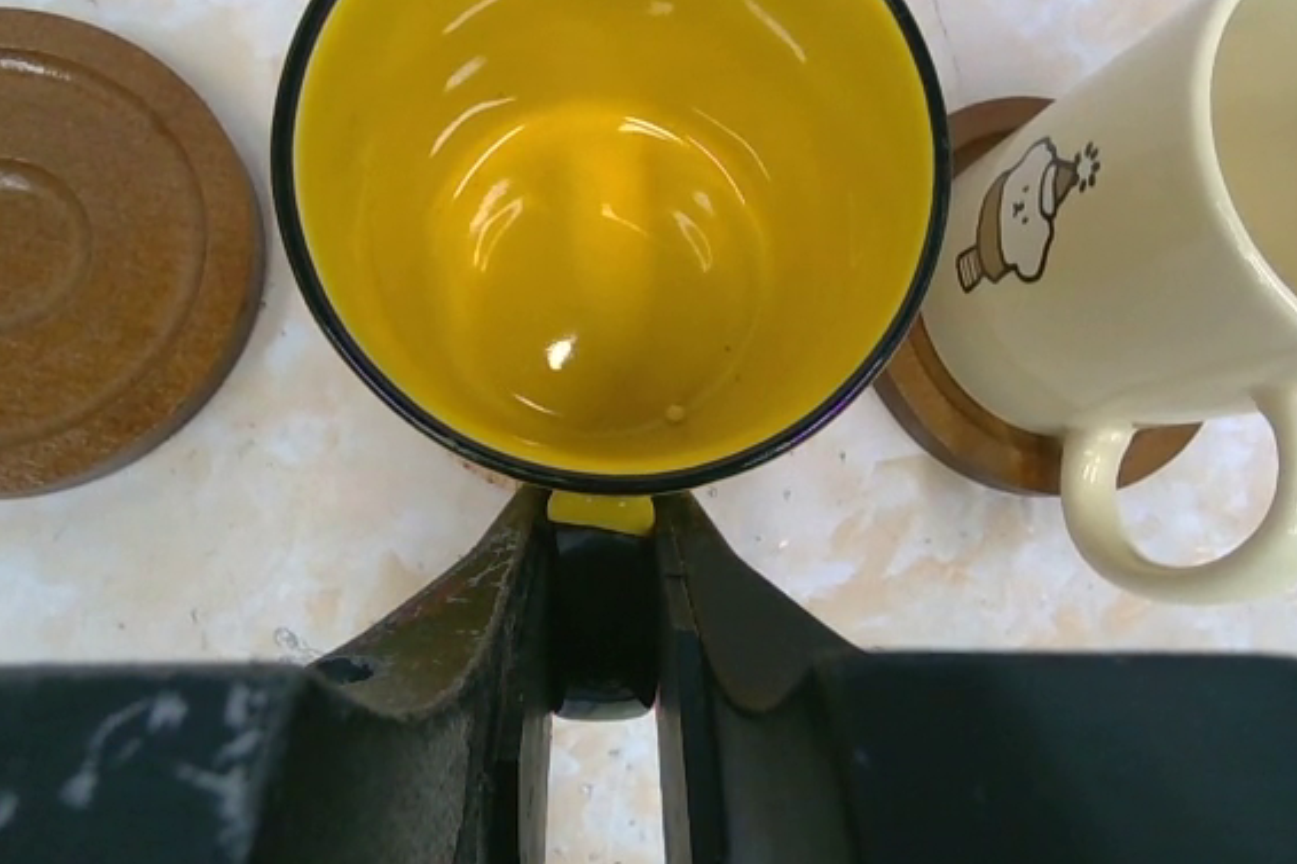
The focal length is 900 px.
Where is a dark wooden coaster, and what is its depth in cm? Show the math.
Pixel: (81, 228)
Edge pixels: (82, 24), (82, 480)
Size in pixels = 480 − 24 = 456 px
Physical size ≈ 10.3 cm
Depth = focal length × physical size / size in pixels = 900 × 10.3 / 456 = 20.3 cm
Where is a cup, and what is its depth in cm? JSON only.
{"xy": [1151, 262], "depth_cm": 15.5}
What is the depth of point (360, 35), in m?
0.113
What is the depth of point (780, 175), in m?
0.142
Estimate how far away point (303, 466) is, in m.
0.205
